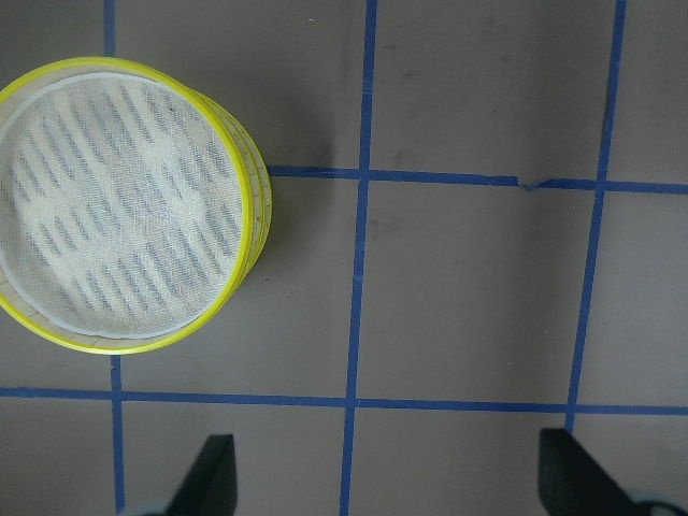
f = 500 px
Please estimate how far point (x=444, y=303) lies from point (x=359, y=85). Measure in cm.
Answer:
23.0
What's the distance from my viewpoint to point (x=188, y=194) in cm?
Answer:
40.7
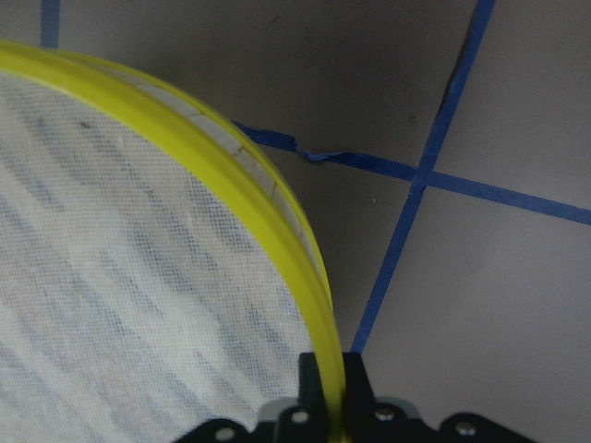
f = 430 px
Please estimate how far point (x=506, y=250) lies from point (x=482, y=289). Measure in cm.
Answer:
3.3
What's the distance from my viewpoint to point (x=511, y=137) in cm?
Answer:
26.7
